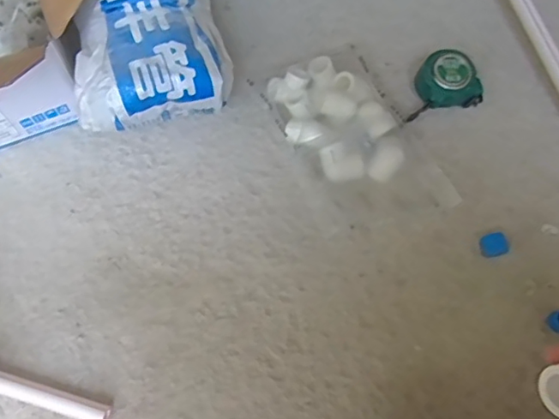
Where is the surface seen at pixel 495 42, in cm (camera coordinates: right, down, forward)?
(26.1, -20.5, 68.8)

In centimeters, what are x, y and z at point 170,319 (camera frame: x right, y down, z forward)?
(-11.7, 11.7, 55.5)

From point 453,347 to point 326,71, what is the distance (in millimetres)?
338

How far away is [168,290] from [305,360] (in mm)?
163

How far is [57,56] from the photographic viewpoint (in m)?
0.536

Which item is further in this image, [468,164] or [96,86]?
[468,164]

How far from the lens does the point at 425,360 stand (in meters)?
0.559

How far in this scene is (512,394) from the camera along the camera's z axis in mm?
547

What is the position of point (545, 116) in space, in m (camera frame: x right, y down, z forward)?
(0.310, -0.108, 0.663)

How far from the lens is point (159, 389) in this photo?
53.2cm

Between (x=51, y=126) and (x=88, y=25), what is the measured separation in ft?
0.443

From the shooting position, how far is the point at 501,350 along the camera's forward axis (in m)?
0.563

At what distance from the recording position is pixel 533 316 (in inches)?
22.74

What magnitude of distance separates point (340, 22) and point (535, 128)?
0.877ft

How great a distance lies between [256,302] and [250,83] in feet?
0.880

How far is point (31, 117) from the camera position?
60.1 cm

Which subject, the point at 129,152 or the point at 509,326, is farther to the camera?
the point at 129,152

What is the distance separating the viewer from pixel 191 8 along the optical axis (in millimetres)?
576

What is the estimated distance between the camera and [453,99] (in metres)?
0.630

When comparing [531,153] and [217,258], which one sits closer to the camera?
[217,258]

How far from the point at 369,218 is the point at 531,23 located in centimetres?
31.3

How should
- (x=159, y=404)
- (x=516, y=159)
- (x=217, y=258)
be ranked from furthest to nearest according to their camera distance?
(x=516, y=159) > (x=217, y=258) > (x=159, y=404)

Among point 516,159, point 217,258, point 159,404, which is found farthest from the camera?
point 516,159
